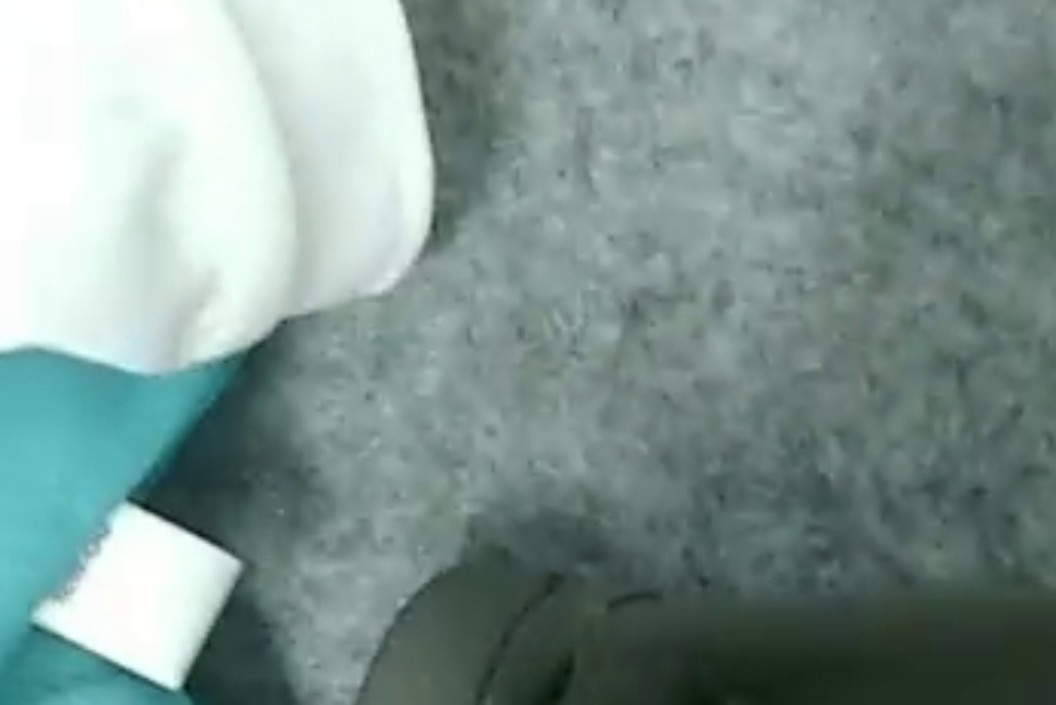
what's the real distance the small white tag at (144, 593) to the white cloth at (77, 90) Approximately 44 millimeters.
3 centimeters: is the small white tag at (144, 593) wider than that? No.
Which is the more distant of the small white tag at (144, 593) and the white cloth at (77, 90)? The small white tag.
